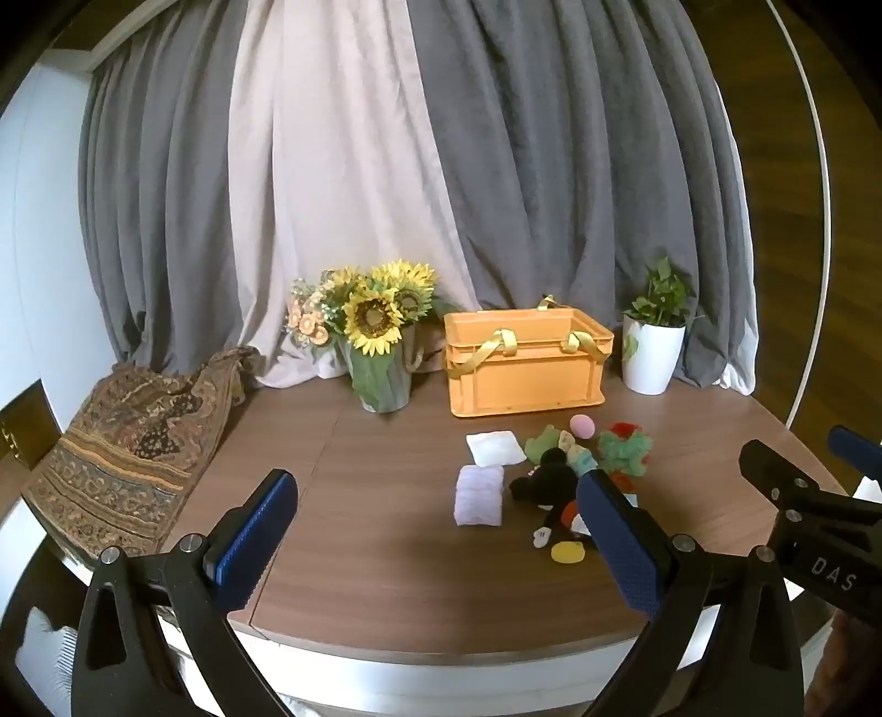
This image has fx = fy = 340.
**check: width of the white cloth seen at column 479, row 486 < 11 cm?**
Yes.

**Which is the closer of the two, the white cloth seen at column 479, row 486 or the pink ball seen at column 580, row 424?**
The white cloth.

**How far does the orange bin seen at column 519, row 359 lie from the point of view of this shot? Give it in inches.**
21.6 in.

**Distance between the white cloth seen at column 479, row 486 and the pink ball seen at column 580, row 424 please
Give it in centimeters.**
22.1 cm.

